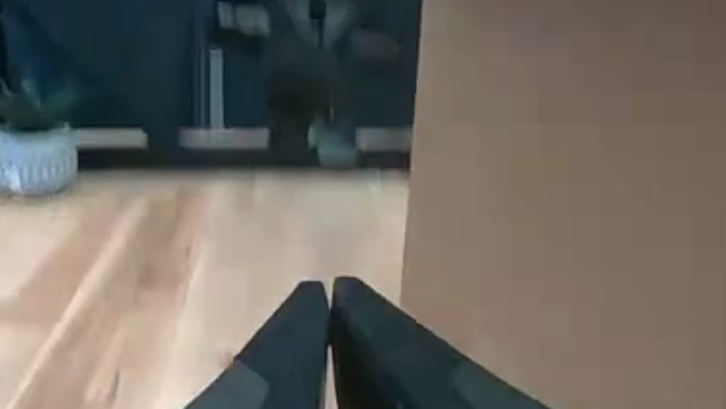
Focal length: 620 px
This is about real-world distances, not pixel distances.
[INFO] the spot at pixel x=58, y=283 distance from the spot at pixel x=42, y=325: 6.8 cm.
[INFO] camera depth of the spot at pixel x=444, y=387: 6.9 cm.
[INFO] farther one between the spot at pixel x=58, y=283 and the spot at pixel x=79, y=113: The spot at pixel x=79, y=113.
